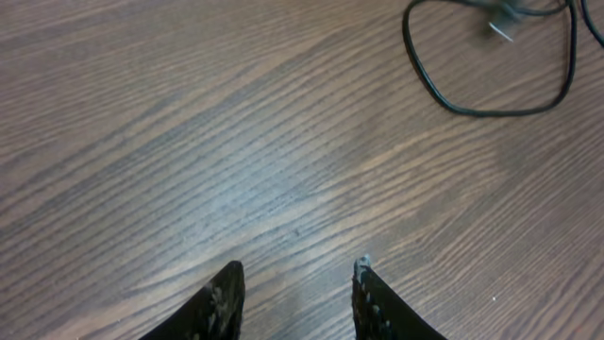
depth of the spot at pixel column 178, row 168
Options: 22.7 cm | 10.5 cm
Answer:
22.7 cm
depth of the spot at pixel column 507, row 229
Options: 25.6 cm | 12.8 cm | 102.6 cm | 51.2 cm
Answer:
25.6 cm
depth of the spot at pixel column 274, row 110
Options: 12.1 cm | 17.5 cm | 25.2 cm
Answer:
25.2 cm
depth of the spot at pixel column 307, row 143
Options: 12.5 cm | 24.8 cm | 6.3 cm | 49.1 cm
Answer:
24.8 cm
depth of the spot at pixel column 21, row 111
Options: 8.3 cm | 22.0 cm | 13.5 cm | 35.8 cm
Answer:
22.0 cm
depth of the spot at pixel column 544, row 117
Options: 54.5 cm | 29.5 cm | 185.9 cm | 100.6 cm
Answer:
29.5 cm
